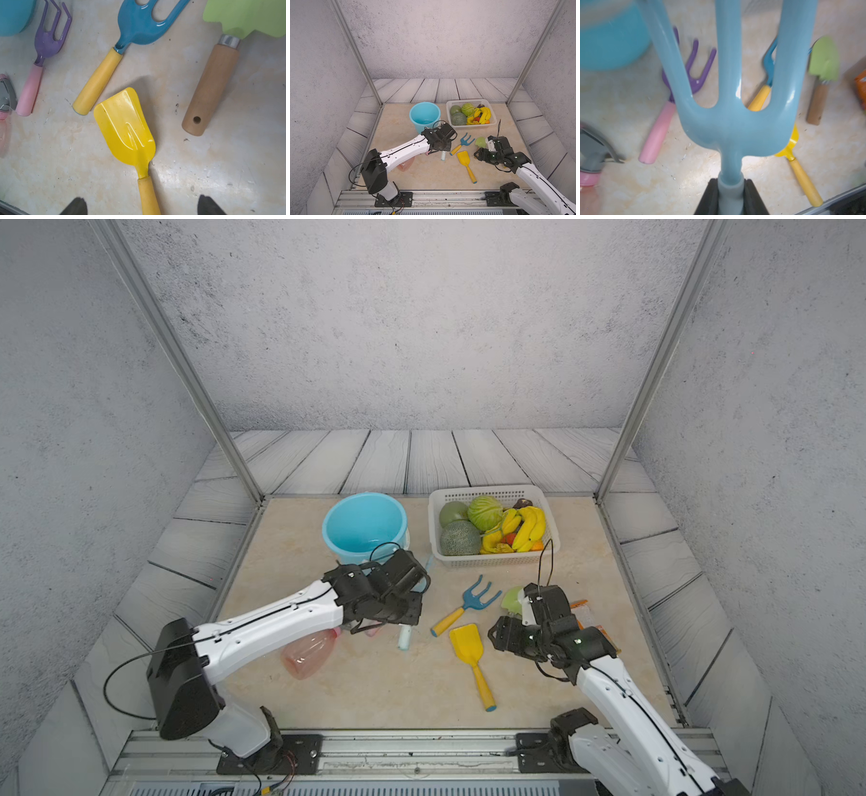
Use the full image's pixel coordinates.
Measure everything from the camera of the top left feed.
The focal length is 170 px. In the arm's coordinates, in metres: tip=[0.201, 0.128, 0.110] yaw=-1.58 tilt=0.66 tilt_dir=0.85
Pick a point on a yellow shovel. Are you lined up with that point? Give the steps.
Yellow shovel: at (126, 131)
Spot straight below the gripper: (190, 149)
Gap right in the image ~ -0.074 m
Gap up in the image ~ 0.012 m
Image right, in the arm's axes = (cos(yaw), sin(yaw)) = (cos(-1.58), sin(-1.58)) = (-0.009, -1.000)
Image up, in the arm's axes = (-sin(yaw), cos(yaw)) = (1.000, -0.009)
Move = gap right * image right + gap up * image up = -0.074 * (-0.009, -1.000) + 0.012 * (1.000, -0.009) = (0.013, 0.074) m
Goal = tip + move = (0.201, 0.128) + (0.013, 0.074) = (0.214, 0.202) m
Length of the move = sqrt(0.013**2 + 0.074**2) = 0.075 m
Lined up (within 0.02 m)? 0.075 >= 0.02, so no
